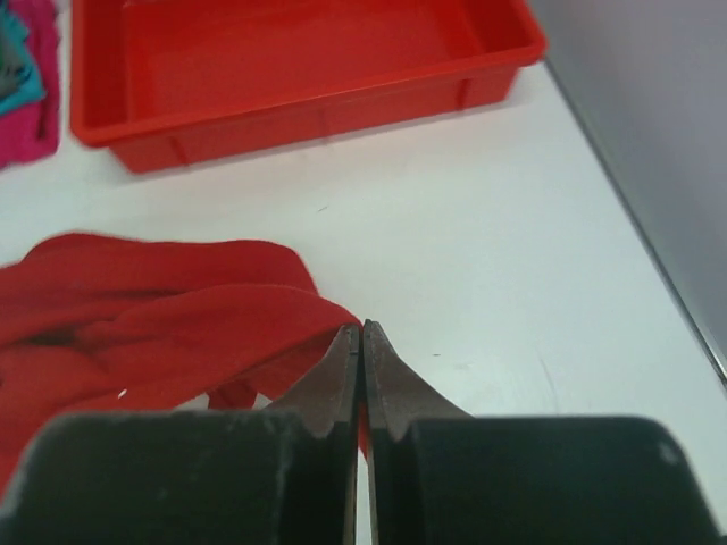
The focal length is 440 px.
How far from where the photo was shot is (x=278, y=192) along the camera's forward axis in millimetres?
455

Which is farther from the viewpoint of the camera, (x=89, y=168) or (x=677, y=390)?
(x=89, y=168)

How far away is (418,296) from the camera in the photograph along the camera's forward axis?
16.30 inches

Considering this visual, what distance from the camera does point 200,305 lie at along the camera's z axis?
303mm

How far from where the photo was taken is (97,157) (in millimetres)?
467

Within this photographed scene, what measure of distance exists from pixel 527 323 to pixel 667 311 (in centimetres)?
13.4

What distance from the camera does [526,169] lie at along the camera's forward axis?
18.93 inches

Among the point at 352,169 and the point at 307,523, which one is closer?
the point at 307,523

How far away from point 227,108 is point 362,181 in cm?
14.8

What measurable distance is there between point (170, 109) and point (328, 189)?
0.200 metres

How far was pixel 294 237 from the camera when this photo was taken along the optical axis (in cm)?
43.5

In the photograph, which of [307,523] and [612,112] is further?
[612,112]

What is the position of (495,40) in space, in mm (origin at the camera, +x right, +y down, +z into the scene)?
(142, -255, 478)

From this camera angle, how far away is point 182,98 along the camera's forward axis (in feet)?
1.619

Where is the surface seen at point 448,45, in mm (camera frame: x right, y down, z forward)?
(103, -282, 543)

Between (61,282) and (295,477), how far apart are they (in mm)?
411

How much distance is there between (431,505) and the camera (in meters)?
0.030
